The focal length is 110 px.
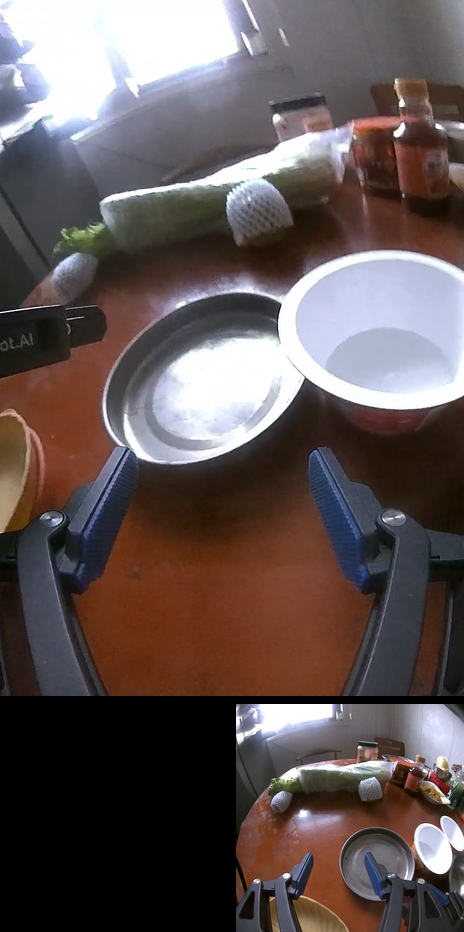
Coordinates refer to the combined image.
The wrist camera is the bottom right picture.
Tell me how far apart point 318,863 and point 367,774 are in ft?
0.845

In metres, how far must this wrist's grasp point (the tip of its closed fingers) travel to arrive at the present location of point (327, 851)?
0.079

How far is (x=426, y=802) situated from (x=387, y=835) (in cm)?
27.2

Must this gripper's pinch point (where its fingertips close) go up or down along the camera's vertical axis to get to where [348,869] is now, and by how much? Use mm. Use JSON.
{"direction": "down", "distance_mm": 44}

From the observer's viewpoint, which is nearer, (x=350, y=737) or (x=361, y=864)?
(x=361, y=864)

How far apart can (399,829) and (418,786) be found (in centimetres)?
20.6

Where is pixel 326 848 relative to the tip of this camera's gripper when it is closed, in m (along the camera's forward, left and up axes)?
(0.076, 0.033, -0.014)

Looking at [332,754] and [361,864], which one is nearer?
[361,864]

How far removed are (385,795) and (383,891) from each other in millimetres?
314

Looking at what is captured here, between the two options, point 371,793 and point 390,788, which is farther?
point 390,788

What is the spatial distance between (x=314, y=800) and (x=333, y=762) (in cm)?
36.3

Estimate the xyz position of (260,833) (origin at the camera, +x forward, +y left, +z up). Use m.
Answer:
(0.212, 0.240, -0.036)

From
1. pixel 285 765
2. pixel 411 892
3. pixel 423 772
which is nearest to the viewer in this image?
pixel 411 892

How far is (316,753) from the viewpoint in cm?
97.6

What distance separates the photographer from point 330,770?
0.269 metres

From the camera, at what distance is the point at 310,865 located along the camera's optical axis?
0.097 metres

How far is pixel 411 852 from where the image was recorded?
0.575ft

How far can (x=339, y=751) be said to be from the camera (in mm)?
1027

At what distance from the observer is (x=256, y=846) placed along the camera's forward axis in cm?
18.4

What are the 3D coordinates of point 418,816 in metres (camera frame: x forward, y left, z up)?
(0.280, -0.209, 0.008)

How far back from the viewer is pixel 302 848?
0.198 meters

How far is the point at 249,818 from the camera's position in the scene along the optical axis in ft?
0.811

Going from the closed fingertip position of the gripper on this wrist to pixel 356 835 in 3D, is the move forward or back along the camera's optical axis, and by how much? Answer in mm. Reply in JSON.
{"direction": "forward", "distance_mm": 75}

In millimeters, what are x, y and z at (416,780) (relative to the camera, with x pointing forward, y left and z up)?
(303, -230, 131)

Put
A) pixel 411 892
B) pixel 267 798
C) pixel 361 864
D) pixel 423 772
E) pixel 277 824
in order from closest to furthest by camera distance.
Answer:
pixel 411 892, pixel 361 864, pixel 277 824, pixel 423 772, pixel 267 798

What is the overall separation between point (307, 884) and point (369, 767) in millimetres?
343

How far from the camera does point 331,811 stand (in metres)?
0.273
